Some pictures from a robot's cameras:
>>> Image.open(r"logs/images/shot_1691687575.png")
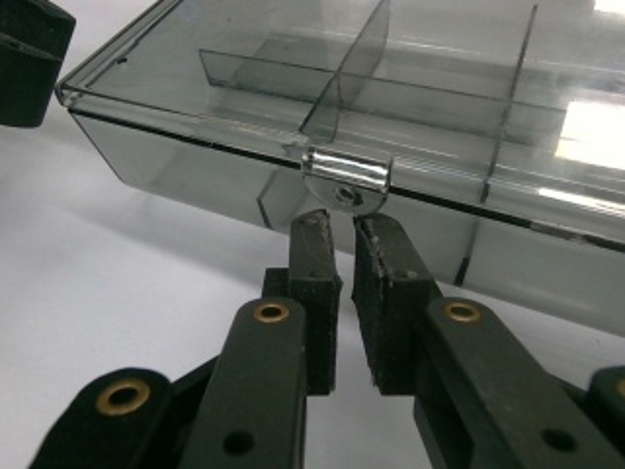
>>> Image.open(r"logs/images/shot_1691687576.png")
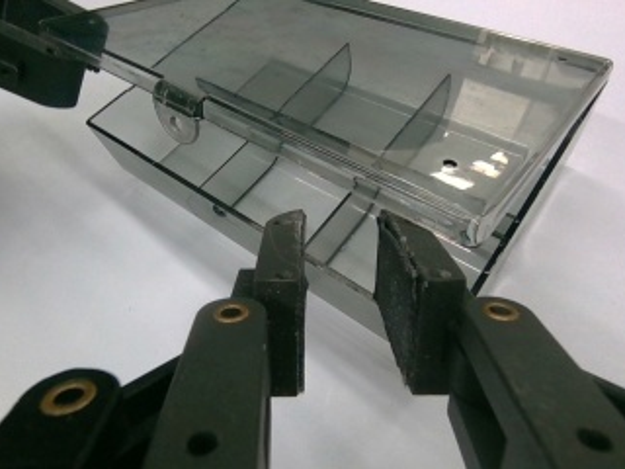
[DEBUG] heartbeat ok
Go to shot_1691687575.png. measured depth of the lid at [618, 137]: 14.8 cm
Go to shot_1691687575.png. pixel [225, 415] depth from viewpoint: 4.8 cm
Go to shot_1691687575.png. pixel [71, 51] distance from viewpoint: 23.8 cm
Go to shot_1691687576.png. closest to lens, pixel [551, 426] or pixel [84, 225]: Pixel [551, 426]
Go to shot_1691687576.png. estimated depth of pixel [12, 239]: 22.8 cm
